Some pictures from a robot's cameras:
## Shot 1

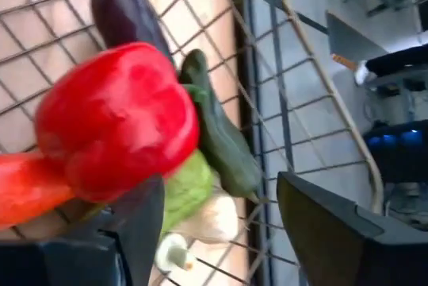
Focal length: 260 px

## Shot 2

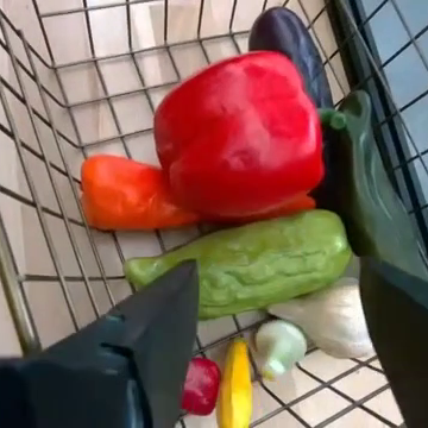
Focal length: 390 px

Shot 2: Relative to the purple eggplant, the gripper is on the left.
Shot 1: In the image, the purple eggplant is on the left.
